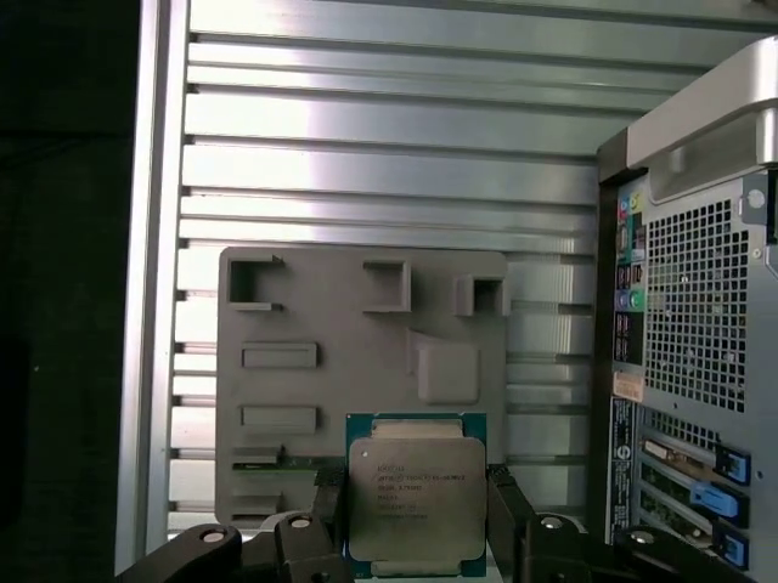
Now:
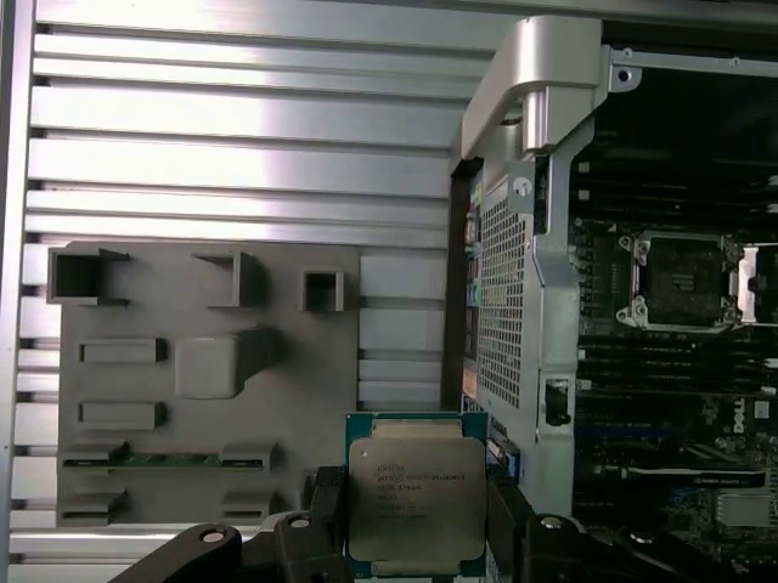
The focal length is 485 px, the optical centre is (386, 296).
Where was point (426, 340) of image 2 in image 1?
[570, 344]
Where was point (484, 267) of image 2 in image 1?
[653, 274]
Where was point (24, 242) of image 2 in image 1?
[178, 247]
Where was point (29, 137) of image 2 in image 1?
[183, 144]
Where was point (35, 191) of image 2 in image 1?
[188, 197]
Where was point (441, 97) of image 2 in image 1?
[584, 107]
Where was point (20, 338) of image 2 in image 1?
[174, 342]
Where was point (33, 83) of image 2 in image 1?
[186, 91]
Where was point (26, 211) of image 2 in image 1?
[180, 217]
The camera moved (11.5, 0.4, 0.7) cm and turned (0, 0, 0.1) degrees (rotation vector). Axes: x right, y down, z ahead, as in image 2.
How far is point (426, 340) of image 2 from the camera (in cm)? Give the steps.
Same point in image 1: (570, 344)
Lens distortion: small
Corrected for the turn = (570, 344) rotated by (0, 0, -0.1) degrees = (570, 344)
Parallax in x = 570 - 426 = 144 px
Pixels from centre = 570 - 386 = 184 px
Depth = (focal length · move right - pixels from centre · move ahead) / parallax = (485 · 11.5 - 184 · 0.7) / 144 = (5577.5 - 128.8) / 144 = 5448.7 / 144 = 37.8 cm
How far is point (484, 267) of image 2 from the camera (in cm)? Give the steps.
Same point in image 1: (653, 274)
Lens distortion: small
Corrected for the turn = (653, 274) rotated by (0, 0, -0.1) degrees = (653, 274)
Parallax in x = 653 - 484 = 169 px
Pixels from centre = 653 - 386 = 267 px
Depth = (focal length · move right - pixels from centre · move ahead) / parallax = (485 · 11.5 - 267 · 0.7) / 169 = (5577.5 - 186.9) / 169 = 5390.6 / 169 = 31.9 cm
